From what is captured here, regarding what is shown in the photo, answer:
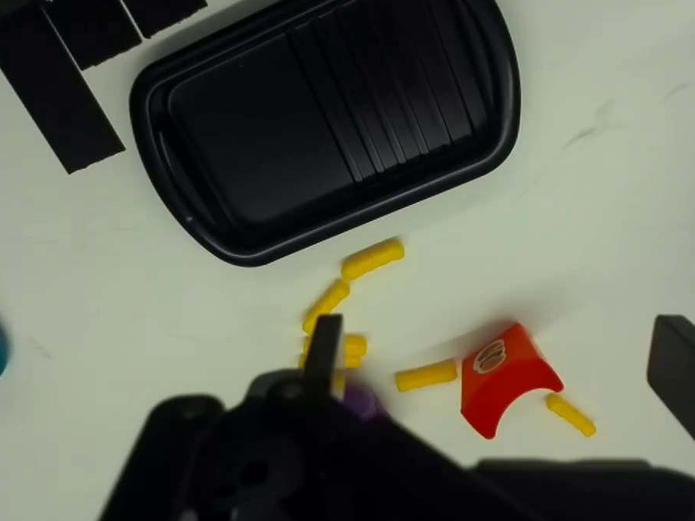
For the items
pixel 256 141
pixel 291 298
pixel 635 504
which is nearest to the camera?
pixel 635 504

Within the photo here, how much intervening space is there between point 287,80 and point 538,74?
6.78 inches

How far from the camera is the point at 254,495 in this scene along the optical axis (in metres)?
0.113

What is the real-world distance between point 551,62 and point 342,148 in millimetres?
155

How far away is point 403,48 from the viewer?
1.237 ft

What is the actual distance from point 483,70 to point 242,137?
0.173 metres

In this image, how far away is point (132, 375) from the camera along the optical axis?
0.510 metres

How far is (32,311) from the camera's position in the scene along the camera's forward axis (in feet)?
1.588

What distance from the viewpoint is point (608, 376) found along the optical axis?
489 mm

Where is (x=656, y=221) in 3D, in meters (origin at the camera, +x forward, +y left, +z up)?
(0.426, -0.239, 0.030)

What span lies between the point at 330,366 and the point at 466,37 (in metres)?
0.306

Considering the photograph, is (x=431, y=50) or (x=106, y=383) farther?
(x=106, y=383)

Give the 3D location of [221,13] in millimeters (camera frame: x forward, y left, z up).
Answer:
(379, 82, 162)

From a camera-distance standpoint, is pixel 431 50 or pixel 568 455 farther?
pixel 568 455

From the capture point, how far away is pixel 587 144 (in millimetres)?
403

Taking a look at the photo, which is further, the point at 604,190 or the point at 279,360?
the point at 279,360

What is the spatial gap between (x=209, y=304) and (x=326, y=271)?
4.03 inches

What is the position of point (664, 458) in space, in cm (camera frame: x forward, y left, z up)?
(51.9, -30.0, -18.8)

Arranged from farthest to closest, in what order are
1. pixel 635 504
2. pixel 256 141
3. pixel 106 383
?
pixel 106 383, pixel 256 141, pixel 635 504

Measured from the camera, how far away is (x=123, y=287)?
0.472 m

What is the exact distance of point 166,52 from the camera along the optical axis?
1.287 feet

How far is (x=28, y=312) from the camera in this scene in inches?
19.08

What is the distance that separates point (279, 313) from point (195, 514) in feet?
1.286
